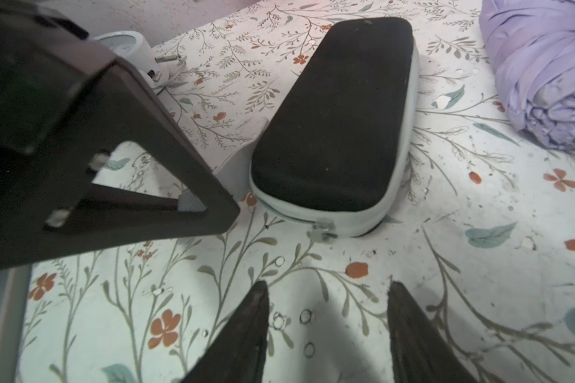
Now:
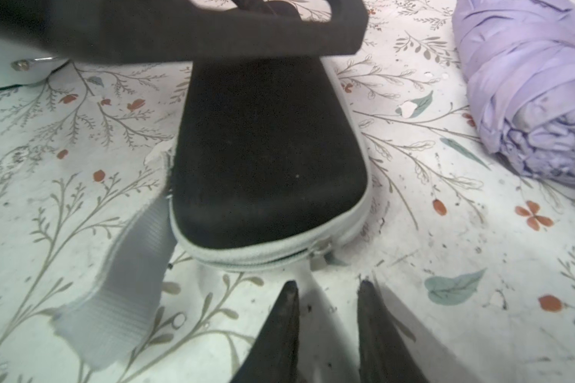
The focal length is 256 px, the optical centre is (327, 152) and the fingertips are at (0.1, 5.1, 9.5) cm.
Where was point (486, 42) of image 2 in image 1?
[509, 38]
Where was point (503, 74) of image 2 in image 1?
[525, 63]
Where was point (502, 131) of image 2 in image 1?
[525, 110]
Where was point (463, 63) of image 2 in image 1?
[491, 58]
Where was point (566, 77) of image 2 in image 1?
out of view
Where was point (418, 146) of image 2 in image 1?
[454, 131]
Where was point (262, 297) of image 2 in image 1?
[337, 245]
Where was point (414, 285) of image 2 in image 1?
[456, 235]
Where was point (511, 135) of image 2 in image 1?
[533, 113]
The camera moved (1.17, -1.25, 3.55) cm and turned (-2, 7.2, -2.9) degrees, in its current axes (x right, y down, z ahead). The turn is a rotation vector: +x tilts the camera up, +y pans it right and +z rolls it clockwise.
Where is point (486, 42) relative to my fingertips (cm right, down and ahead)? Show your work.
In image 1: (509, 38)
Lens distortion: small, but non-square pixels can throw off triangulation
Estimated depth ≈ 15.5 cm
Right of the camera ≈ 9.6 cm
Down from the camera ≈ -6.2 cm
Offset = (right, down, depth) − fingertips = (9.6, -6.2, 15.5) − (0.1, 5.1, 9.5) = (9.5, -11.3, 6.0) cm
Would the fingertips close on that exact spot? no
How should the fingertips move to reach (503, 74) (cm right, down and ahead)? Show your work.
In image 1: (525, 63)
Lens distortion: small
With the camera's turn undone = (525, 63) rotated by (2, -7.2, 2.9) degrees = (484, 69)
Parallax in x = 484 − 503 = -19 px
Pixels from centre = 484 − 327 = 157 px
Depth = (focal length × move right − pixels from centre × move ahead) / parallax = (256 × 1.17 − 157 × 3.55) / (-19) = (299.52 − 557.35) / (-19) = -257.83 / (-19) = 13.6 cm
Right of the camera ≈ 9.4 cm
Down from the camera ≈ -3.9 cm
Offset = (right, down, depth) − fingertips = (9.4, -3.9, 13.6) − (0.1, 5.1, 9.5) = (9.3, -9.0, 4.1) cm
Would the fingertips close on that exact spot? no
